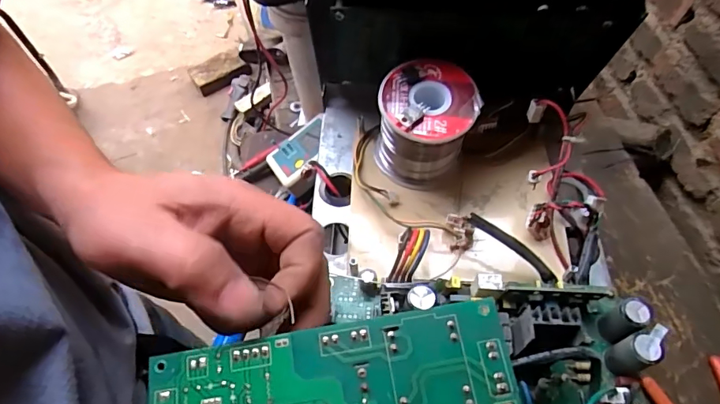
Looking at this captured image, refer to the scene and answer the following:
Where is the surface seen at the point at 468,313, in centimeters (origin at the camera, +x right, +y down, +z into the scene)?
(4.3, 4.5, 18.7)

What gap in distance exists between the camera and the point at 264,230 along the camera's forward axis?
8.06 inches

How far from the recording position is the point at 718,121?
57.2 centimetres

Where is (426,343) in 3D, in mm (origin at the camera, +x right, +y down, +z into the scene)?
(26, 56, 184)

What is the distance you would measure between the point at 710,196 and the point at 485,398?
58.5 cm

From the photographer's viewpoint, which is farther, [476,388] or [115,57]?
[115,57]

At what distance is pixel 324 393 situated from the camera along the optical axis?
0.589ft

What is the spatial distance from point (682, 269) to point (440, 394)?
15.63 inches

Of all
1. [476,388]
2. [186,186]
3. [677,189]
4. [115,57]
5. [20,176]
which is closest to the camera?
[476,388]

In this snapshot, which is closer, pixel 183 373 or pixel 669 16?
pixel 183 373

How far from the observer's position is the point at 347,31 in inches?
10.92

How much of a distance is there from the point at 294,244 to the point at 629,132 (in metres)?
0.613

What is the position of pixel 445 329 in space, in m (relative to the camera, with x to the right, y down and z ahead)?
(0.034, 0.050, 0.185)

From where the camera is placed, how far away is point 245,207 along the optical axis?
20.3 cm

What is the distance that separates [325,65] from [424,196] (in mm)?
114

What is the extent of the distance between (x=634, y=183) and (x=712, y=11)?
0.233 meters

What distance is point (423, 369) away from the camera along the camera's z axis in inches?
7.10

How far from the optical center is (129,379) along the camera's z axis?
0.313 m

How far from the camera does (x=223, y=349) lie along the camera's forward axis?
0.187 m

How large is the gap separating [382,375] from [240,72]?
144.6 centimetres

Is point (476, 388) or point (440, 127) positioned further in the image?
point (440, 127)

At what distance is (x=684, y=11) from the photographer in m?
0.584

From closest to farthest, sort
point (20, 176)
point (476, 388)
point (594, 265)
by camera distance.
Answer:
point (476, 388), point (20, 176), point (594, 265)
